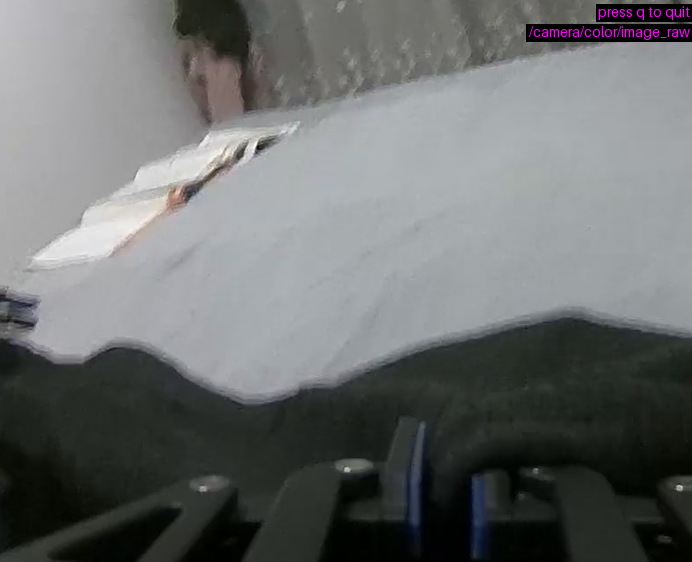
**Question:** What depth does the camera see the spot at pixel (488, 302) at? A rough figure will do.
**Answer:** Looks like 0.5m.

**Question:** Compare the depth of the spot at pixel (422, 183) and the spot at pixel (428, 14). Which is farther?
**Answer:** The spot at pixel (428, 14).

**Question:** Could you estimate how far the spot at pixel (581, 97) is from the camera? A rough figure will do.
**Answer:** The depth is 1.0m.

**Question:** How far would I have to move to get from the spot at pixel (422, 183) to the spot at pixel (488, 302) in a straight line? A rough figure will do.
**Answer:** I'd say 0.4m.

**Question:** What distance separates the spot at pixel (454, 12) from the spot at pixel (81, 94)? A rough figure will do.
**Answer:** About 1.4m, straight-line.

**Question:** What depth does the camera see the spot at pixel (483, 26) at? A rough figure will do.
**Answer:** About 2.3m from the camera.

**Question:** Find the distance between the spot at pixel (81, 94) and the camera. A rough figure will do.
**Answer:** About 2.1m.

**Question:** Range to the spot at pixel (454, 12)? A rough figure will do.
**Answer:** Somewhere near 2.3m.

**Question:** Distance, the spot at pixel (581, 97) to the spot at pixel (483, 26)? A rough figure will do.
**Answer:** Estimated: 1.5m.

